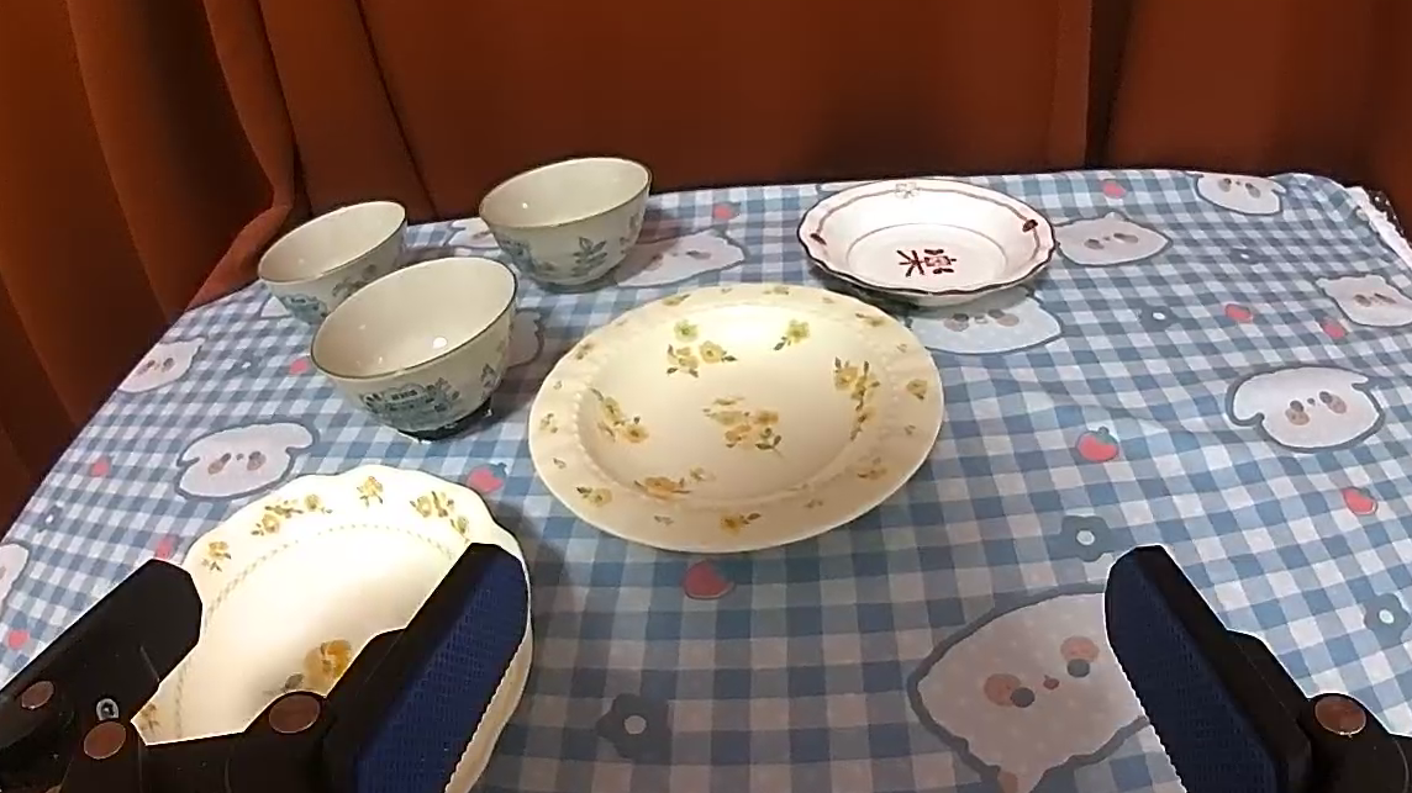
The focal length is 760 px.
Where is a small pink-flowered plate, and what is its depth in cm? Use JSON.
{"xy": [926, 241], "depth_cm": 55.4}
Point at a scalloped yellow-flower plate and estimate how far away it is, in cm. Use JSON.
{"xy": [754, 413], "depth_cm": 40.4}
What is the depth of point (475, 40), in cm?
55.2
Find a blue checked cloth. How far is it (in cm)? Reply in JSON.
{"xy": [768, 792], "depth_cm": 23.8}
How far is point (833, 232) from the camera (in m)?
0.544
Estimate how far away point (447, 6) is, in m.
0.531
